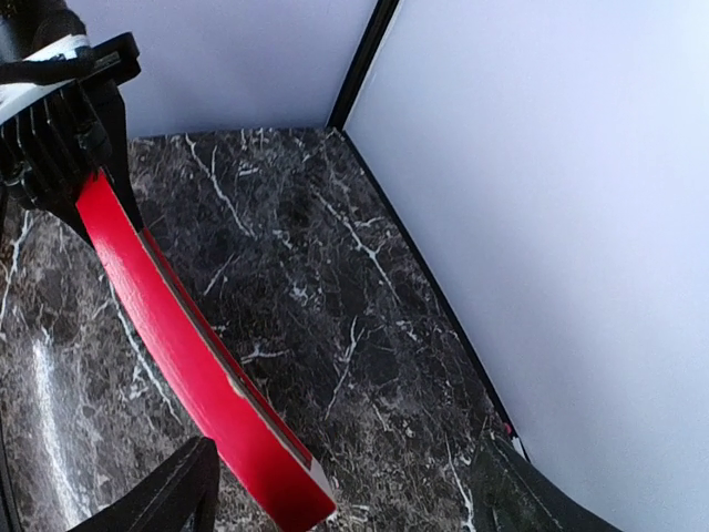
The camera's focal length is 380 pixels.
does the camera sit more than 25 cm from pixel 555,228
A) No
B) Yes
B)
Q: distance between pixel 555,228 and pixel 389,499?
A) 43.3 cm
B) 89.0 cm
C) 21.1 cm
A)
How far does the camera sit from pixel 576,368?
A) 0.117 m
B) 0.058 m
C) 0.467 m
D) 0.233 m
C)
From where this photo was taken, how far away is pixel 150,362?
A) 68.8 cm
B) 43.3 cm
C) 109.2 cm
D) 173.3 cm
B)
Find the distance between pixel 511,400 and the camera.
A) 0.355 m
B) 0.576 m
B)
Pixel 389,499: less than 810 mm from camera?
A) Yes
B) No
A)
